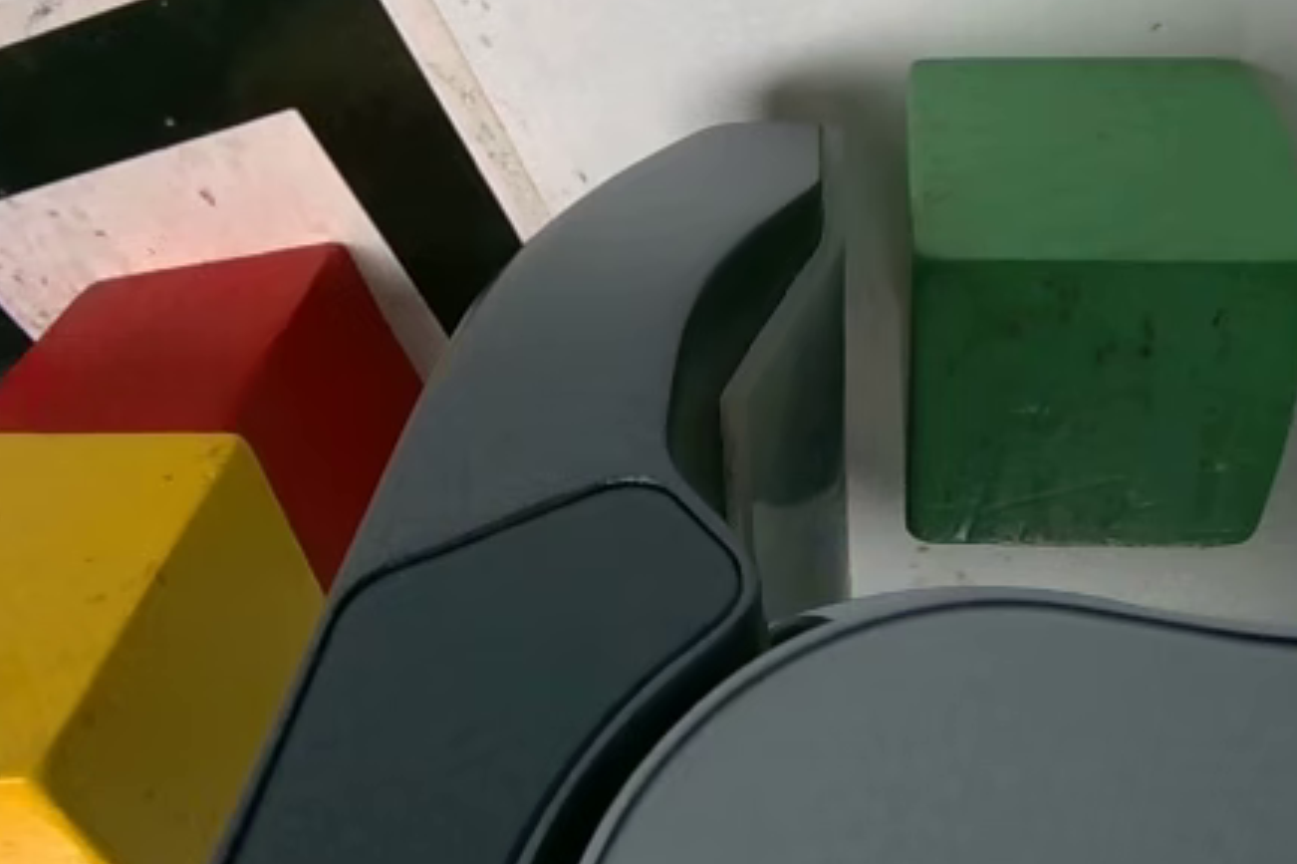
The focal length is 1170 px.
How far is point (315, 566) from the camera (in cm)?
14.4
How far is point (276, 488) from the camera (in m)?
0.139
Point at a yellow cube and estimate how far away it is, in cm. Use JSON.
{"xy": [88, 608], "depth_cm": 11.2}
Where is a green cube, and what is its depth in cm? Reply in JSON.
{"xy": [1119, 228], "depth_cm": 10.4}
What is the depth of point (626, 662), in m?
0.066
